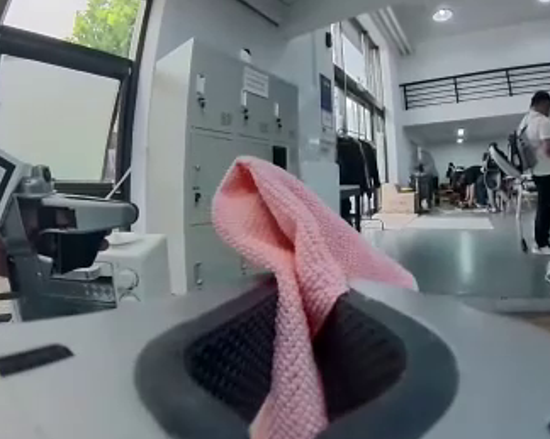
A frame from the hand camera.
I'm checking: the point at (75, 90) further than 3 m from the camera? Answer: Nope.
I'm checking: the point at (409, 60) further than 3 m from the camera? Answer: Yep.
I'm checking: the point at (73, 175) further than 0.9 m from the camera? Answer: Yep.
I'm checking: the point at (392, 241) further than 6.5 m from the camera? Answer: Nope.
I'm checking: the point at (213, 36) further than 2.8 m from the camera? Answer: Nope.
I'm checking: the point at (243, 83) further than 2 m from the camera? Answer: Nope.
